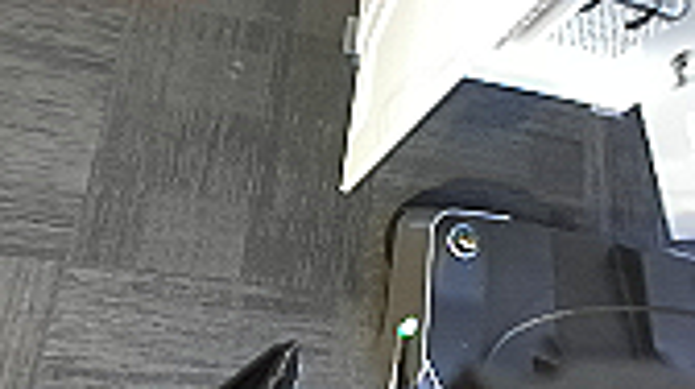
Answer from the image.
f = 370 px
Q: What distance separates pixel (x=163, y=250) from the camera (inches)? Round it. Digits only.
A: 31
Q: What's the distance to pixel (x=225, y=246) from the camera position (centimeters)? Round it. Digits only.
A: 80
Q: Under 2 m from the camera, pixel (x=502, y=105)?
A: Yes.
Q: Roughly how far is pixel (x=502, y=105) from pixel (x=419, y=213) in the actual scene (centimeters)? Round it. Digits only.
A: 53
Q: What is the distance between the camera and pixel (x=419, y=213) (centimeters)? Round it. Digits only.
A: 69
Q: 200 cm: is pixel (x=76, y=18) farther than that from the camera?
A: No.
